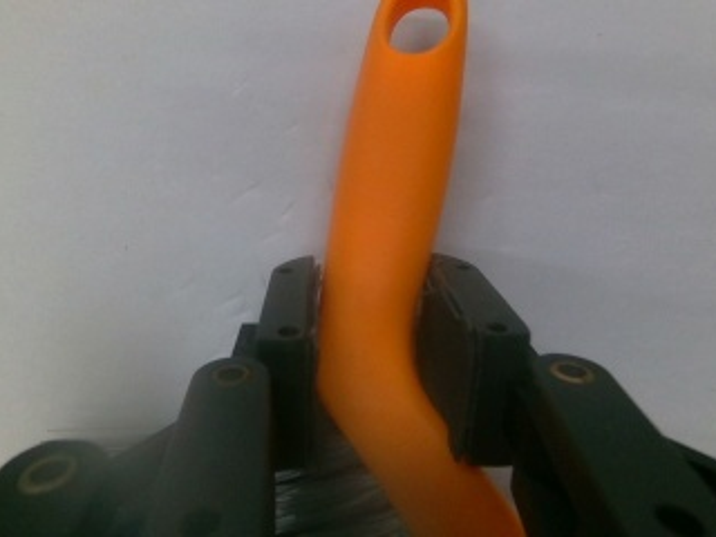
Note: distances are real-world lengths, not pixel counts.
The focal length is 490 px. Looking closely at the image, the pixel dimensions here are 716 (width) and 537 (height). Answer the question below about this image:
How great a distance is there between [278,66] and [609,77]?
89 millimetres

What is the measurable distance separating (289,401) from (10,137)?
0.388 feet

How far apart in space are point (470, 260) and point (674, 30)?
0.090 meters

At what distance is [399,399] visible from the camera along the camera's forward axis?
81mm

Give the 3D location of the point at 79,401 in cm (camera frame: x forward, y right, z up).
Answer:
(10.4, -6.2, -3.0)

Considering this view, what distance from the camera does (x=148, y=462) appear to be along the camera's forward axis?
0.200 feet

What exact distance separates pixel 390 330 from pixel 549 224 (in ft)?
0.184

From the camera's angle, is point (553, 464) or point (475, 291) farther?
point (475, 291)

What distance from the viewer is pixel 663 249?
11.6 centimetres

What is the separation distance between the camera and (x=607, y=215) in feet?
0.390

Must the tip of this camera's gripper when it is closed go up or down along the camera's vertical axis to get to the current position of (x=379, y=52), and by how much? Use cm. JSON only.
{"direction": "up", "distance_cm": 4.8}

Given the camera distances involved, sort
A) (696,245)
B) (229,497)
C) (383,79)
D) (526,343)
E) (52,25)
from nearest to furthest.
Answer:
(229,497) → (526,343) → (383,79) → (696,245) → (52,25)

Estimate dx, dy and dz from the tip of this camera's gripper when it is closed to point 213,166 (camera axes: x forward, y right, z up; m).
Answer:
(0.012, -0.039, 0.033)

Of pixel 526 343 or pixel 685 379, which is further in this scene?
pixel 685 379

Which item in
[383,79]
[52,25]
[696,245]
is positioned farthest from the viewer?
[52,25]

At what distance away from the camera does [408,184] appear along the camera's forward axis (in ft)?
0.284

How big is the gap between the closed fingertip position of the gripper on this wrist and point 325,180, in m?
0.032

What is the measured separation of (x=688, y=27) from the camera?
0.452ft

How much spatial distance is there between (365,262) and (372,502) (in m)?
0.044

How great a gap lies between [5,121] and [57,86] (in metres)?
0.017

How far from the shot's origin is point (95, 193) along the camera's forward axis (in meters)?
0.122

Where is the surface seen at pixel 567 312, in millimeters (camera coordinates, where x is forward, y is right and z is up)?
(111, 46, -10)

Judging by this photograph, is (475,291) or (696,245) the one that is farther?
(696,245)

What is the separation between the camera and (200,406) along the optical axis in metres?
0.060

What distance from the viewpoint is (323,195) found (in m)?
0.121

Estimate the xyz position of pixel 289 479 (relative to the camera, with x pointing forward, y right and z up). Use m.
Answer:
(0.088, -0.013, -0.039)

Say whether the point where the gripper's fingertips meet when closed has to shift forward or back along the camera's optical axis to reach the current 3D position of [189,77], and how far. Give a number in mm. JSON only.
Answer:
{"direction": "forward", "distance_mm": 22}
